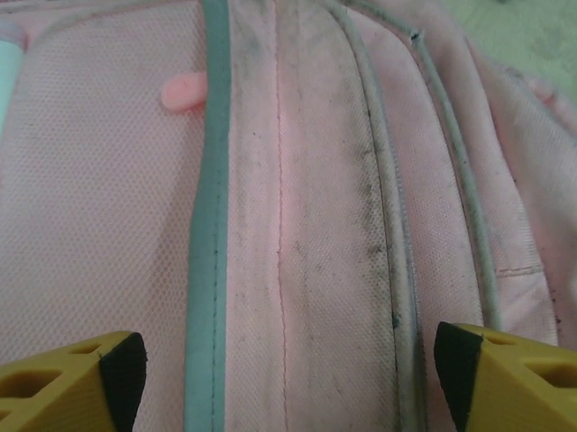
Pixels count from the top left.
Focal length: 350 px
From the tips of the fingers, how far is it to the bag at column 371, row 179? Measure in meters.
Approximately 0.05 meters.
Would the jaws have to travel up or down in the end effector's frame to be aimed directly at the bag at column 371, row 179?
Up.
